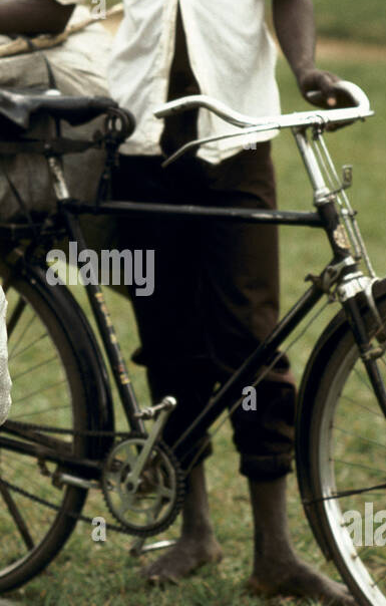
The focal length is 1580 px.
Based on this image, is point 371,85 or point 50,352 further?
point 371,85

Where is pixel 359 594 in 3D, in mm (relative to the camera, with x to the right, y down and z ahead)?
(378, 662, 3609)

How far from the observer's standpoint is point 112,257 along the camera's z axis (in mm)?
3936

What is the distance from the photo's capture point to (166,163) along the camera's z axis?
366cm

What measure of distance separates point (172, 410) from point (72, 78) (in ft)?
2.88

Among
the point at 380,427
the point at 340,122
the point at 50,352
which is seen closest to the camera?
the point at 340,122

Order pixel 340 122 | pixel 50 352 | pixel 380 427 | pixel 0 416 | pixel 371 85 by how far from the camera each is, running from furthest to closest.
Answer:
pixel 371 85
pixel 380 427
pixel 50 352
pixel 340 122
pixel 0 416

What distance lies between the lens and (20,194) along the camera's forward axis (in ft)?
12.3

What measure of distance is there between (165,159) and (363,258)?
614 mm

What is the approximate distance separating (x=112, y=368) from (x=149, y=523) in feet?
1.25

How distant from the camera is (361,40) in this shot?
15.1 m

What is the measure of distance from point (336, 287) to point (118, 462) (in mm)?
675

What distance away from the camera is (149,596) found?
405cm

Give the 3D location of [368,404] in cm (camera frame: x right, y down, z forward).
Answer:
(62, 36, 562)

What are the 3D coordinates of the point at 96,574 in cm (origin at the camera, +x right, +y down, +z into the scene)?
(-26, 72, 419)

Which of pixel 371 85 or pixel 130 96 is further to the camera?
pixel 371 85

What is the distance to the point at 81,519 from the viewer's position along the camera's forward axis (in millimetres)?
3869

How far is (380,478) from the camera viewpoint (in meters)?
4.88

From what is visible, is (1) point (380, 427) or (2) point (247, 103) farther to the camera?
(1) point (380, 427)

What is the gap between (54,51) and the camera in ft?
13.0

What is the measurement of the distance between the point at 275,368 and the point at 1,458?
2.53ft

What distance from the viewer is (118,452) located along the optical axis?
146 inches

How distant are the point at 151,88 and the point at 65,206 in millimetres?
365
